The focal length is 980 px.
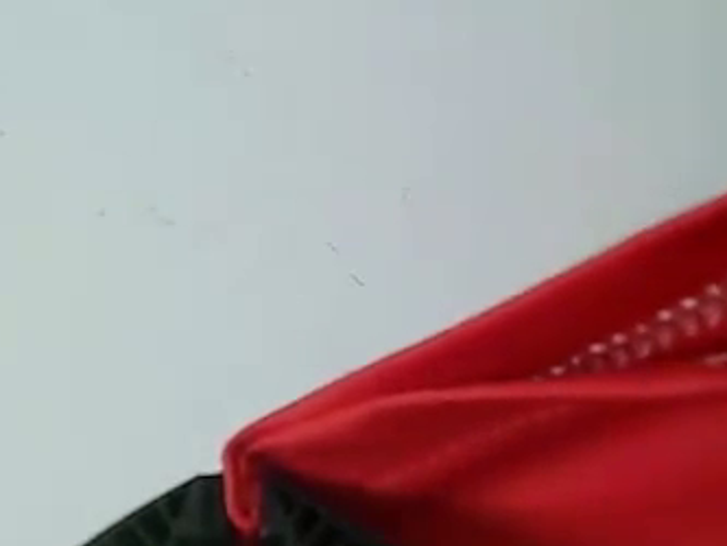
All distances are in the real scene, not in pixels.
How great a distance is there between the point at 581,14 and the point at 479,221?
6.3 centimetres

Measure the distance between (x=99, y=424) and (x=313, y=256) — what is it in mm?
88

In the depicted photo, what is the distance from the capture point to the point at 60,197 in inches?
11.32

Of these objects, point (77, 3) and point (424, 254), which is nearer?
point (77, 3)

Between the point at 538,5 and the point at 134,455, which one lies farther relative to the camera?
the point at 134,455

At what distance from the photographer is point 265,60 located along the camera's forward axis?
282 millimetres

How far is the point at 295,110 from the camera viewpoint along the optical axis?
0.939 ft

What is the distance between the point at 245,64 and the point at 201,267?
0.200 feet

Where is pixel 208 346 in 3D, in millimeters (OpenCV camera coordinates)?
(-48, 23, 303)

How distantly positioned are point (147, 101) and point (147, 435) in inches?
4.12

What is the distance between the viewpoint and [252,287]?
29.9 cm

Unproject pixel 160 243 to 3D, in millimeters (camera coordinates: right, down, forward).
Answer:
(-61, -9, 293)

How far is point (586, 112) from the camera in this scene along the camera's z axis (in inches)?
11.48

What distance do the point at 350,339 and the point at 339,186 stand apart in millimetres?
47

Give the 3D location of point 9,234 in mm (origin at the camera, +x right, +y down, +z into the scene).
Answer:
(-106, -12, 289)

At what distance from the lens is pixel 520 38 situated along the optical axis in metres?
0.285

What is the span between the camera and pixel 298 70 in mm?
283

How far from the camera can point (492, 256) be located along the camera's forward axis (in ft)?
0.984

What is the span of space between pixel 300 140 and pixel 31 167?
0.259 ft

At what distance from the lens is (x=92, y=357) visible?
301 mm
